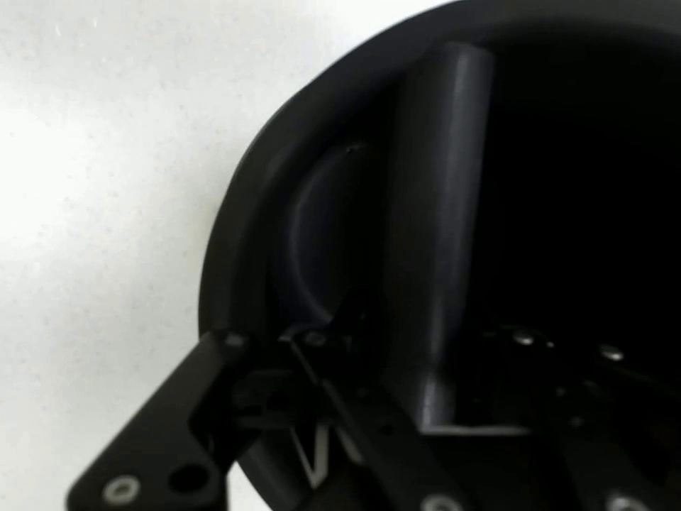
Q: Compared with the black cup at (x=447, y=213), is point (x=179, y=388) closer to the camera?
(a) Yes
(b) No
A: a
Q: Next, the distance between the black cup at (x=447, y=213) and point (x=345, y=337).
(a) 2 cm
(b) 4 cm
A: b
Q: Please report the distance between the lens and point (x=345, y=337).
(a) 13 cm
(b) 8 cm
A: a
Q: Estimate depth: point (x=148, y=195).
(a) 35 cm
(b) 61 cm
A: a
